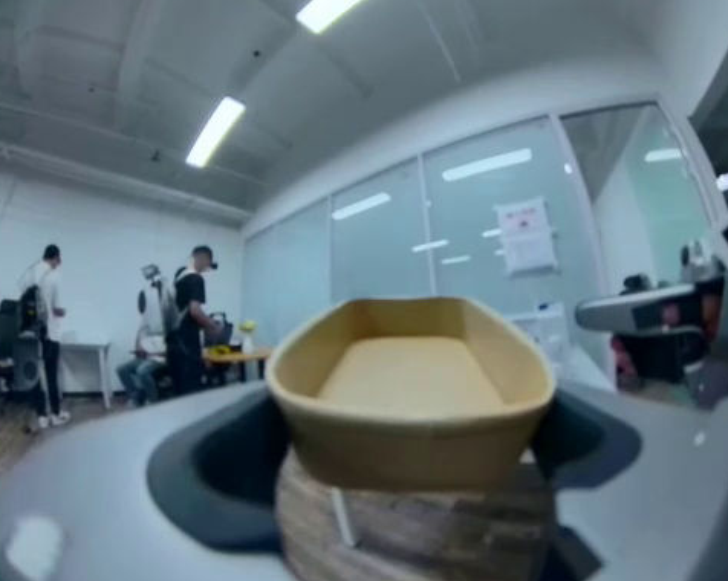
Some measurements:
depth check: the spot at pixel (277, 271) vs the spot at pixel (340, 156), which is farther spot at pixel (277, 271)
Quick one: depth of the spot at pixel (476, 87)? Give it in centimetres. Just the number. 139
Estimate the distance that separates the spot at pixel (537, 237) and the spot at pixel (503, 75). Give it in centimetres. Just the number. 150
please estimate depth for the spot at pixel (519, 231)
Give it in centimetres. Just the number. 122
Is the gap between the camera and the spot at pixel (537, 237) smaller than 50 cm? no
what is distance of the spot at pixel (503, 75) to the camera
Give it in centimetres. Just the number. 123
What's the distance from my viewpoint to the spot at pixel (493, 68)? Give it in centimetres. Just the number. 128
